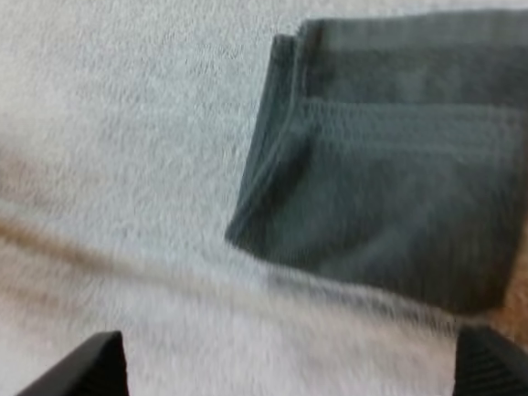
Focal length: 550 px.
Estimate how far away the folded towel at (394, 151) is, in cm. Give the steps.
Actual span: about 16.1 cm
Edges: (362, 284), (429, 14)
Span in pixels = sqrt((429 - 362)^2 + (284 - 14)^2) = 278 px
Distance = focal length * actual span / span in pixels = 550 * 16.1 / 278 = 31.9 cm
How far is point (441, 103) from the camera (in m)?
0.317
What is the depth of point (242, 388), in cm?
35.9
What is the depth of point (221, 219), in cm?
37.6
